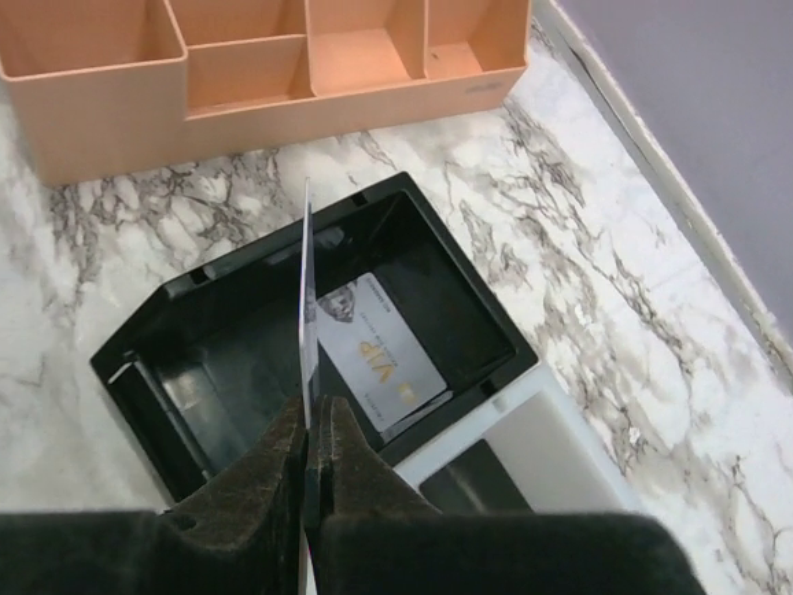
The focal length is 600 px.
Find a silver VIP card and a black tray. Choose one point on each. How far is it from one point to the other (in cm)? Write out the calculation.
Silver VIP card: at (384, 366), depth ≈ 35.3 cm
Black tray: at (195, 366), depth ≈ 32.6 cm
Gap across the image ≈ 10.6 cm
Depth gap = 35.3 - 32.6 = 2.7 cm
Total distance = sqrt(gap across the image^2 + depth gap^2) = sqrt(10.6^2 + 2.7^2) = 10.9 cm
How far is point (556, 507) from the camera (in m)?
0.330
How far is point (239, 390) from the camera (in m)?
0.329
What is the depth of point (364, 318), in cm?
35.9
